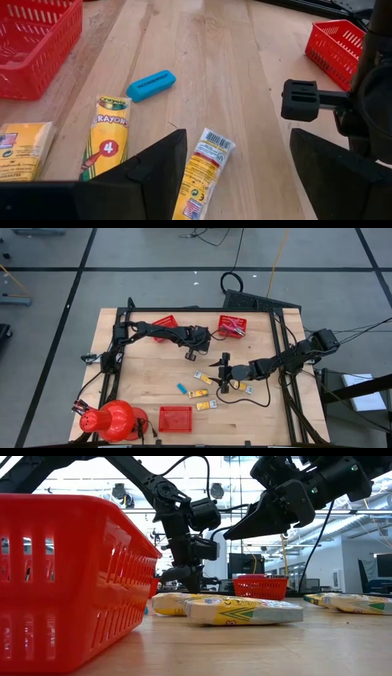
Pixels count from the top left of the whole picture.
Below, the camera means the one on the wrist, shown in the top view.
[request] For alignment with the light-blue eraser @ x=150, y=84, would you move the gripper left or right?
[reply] left
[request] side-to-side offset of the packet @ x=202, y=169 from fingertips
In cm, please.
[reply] left: 2.4
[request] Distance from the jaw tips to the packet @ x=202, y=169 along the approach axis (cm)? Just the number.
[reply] 6.3
